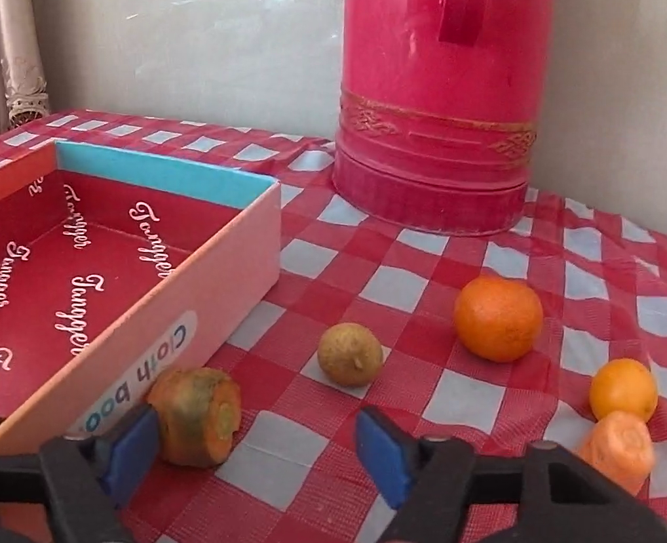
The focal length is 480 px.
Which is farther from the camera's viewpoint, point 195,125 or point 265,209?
point 195,125

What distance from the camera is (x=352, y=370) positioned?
0.618ft

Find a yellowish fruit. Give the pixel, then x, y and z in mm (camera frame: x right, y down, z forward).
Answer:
(350, 354), at (7, 32, 188)

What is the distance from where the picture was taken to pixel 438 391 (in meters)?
0.200

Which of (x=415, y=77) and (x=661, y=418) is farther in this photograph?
(x=415, y=77)

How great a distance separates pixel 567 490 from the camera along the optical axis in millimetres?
78

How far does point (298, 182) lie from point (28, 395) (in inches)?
9.56

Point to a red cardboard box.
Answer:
(206, 242)

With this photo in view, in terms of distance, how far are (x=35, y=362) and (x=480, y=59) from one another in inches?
11.15

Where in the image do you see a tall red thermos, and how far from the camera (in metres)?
[441, 46], 0.254 metres

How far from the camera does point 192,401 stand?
147 mm

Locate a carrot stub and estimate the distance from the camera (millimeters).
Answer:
(199, 406), 146 millimeters

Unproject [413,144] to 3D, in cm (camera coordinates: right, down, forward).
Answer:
(5.1, -7.8, 29.2)

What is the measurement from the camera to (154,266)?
0.836 ft

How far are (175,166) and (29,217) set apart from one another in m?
0.107

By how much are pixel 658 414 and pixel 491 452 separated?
0.314 feet

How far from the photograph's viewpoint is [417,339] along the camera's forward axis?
0.746 ft

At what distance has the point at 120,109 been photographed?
0.555 metres

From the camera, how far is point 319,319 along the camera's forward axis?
234mm

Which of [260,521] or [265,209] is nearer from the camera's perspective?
[260,521]

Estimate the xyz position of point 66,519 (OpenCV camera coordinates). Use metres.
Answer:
(-0.038, 0.036, 0.056)
